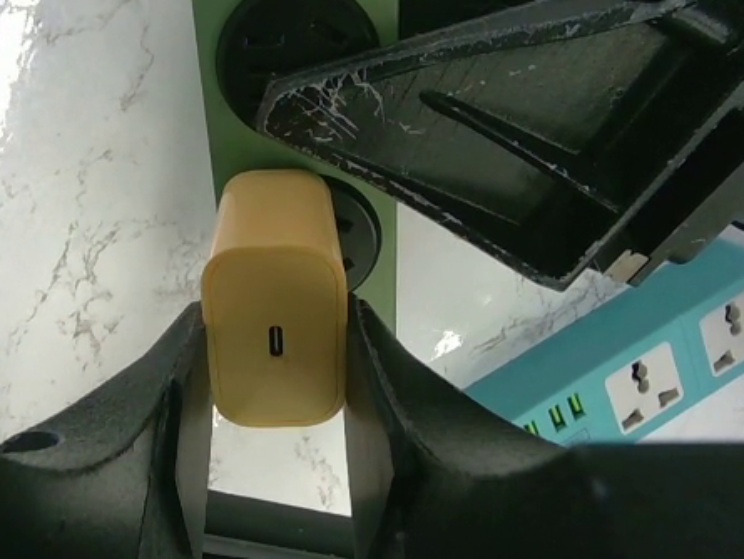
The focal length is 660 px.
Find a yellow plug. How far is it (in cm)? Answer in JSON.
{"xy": [275, 287], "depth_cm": 12.5}
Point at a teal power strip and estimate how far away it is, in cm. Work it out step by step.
Pixel: (676, 337)
Edges: (608, 301), (677, 414)
Apparent size = √((677 − 608)² + (414 − 301)²) = 132 px
Physical size ≈ 5.7 cm
Distance = focal length × physical size / apparent size = 660 × 5.7 / 132 = 28.5 cm
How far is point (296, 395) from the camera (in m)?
0.134
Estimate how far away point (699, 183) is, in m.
0.141
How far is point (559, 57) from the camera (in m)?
0.134
